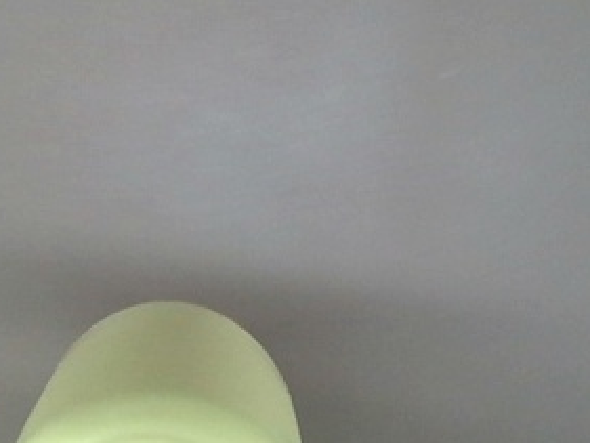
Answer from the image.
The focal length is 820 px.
Input: So how far away from us is the spot at (429, 190) in this picture?
Output: 14.4 inches
Input: How far does the spot at (339, 408) lie from the point of view of this shot?
Output: 14.4 inches
Input: how far away is the spot at (38, 301) from the camera in this shot
Output: 14.2 inches
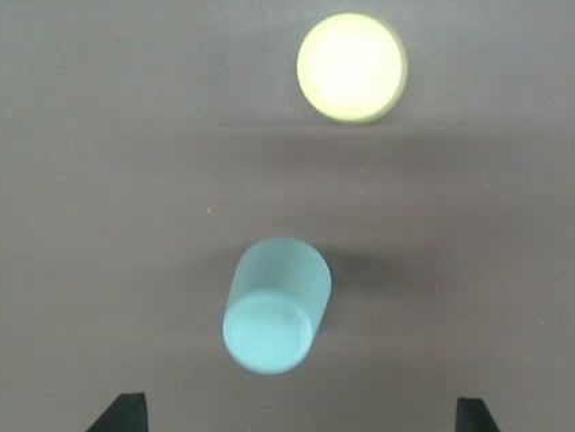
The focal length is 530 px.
Input: So how far away from us is the spot at (8, 227) in this picture?
Output: 16.9 inches
Input: How far does the spot at (139, 242) lie from the point of view of this shot?
Output: 16.4 inches
Input: how far away is the spot at (3, 141) from the camera in this shot
Output: 16.1 inches
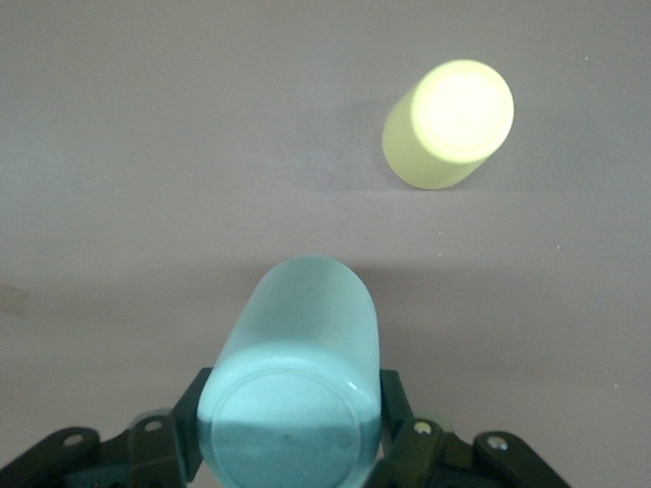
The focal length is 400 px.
Input: So how far away from us is the spot at (95, 204) in this picture?
Output: 12.3 inches
Input: How far does the spot at (27, 186) lie from the point of view of this shot?
Output: 12.4 inches
Input: how far away is the spot at (632, 92) from the camera in this shot
Output: 11.2 inches
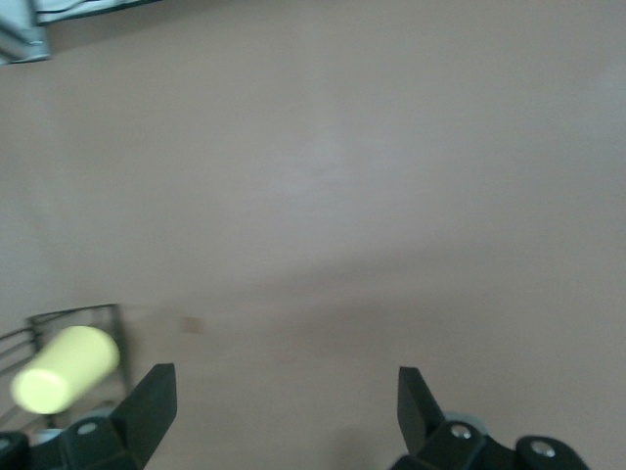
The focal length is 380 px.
Input: So how far away from us is the spot at (181, 172) in this picture?
Output: 21.1 inches
Input: How far does the spot at (106, 400) lie from the point of view of this shot?
Output: 22.1 inches
Input: how far away is the spot at (326, 65) from the camera in this shot
Output: 20.4 inches
